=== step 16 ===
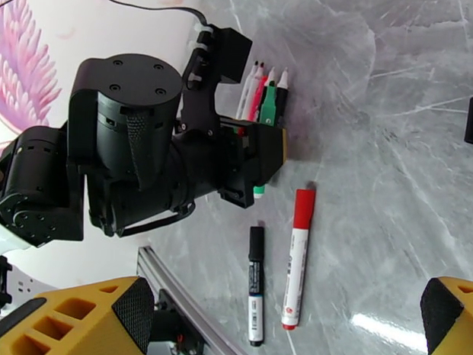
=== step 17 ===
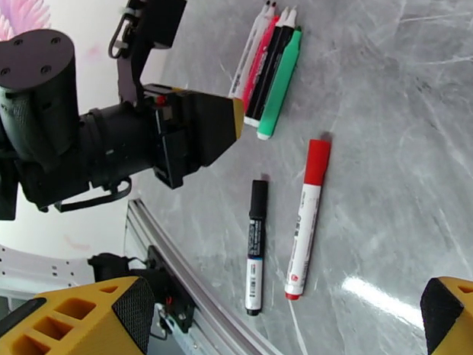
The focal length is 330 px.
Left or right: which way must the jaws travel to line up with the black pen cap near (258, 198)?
left

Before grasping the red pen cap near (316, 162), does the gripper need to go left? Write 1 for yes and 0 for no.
0

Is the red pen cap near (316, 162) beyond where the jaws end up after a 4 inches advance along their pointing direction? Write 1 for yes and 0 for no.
1

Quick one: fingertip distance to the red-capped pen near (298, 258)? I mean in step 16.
8.4 inches

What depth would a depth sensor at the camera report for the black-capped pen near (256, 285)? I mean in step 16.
13.2 inches

